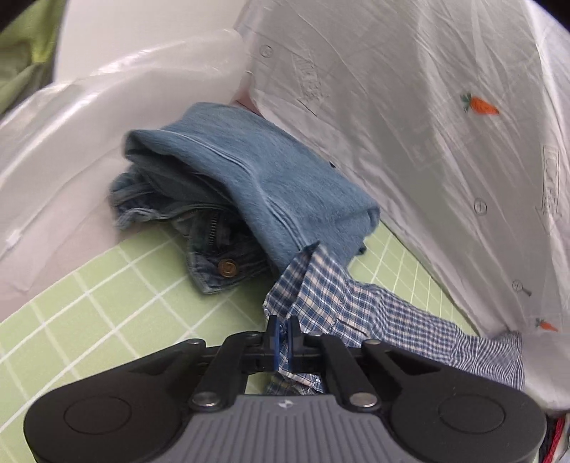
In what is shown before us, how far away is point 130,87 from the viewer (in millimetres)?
212

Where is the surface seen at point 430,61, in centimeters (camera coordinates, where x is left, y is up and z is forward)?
(-23.6, 32.1, 29.5)

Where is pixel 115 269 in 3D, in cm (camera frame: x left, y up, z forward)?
(13.9, -1.0, 18.7)

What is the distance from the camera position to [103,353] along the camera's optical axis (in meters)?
0.146

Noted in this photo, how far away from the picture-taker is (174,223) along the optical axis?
0.717 ft

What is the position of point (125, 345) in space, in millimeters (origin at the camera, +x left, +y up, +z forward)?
(115, -63, 159)

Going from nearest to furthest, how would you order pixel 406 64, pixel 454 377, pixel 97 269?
pixel 454 377 → pixel 97 269 → pixel 406 64

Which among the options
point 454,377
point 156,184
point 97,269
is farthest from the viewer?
point 156,184

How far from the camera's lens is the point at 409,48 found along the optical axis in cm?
30.2

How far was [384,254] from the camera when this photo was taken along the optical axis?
0.408 metres

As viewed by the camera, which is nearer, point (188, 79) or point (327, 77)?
point (188, 79)

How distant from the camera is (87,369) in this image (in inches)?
5.24

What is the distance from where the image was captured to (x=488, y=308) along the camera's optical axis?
0.435m

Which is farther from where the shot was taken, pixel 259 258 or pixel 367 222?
pixel 367 222

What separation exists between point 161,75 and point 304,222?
0.257 metres

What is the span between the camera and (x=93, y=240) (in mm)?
188

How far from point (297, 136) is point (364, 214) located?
0.280 m

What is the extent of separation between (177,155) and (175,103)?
8.03 inches

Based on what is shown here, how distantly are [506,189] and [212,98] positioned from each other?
0.509 metres

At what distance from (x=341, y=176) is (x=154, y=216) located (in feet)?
0.749

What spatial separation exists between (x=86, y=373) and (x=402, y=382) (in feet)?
0.614

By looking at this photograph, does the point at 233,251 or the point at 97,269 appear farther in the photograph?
the point at 233,251

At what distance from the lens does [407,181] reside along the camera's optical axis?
17.26 inches
